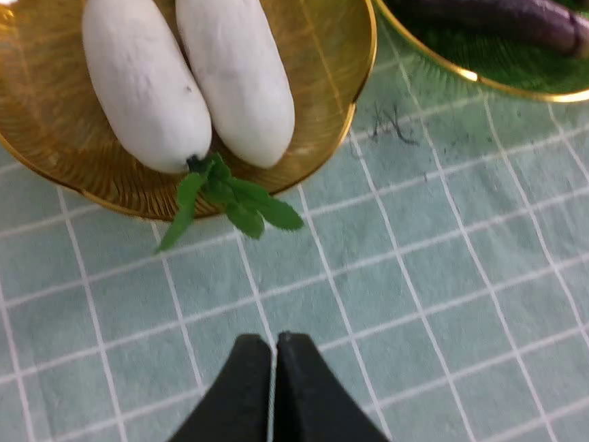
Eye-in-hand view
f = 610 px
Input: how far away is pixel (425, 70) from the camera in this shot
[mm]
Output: 423 mm.
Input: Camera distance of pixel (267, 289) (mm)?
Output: 374 mm.
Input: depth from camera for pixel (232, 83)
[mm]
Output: 354 mm.
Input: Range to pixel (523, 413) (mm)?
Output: 379 mm.
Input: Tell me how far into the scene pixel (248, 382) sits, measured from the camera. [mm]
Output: 94 mm.
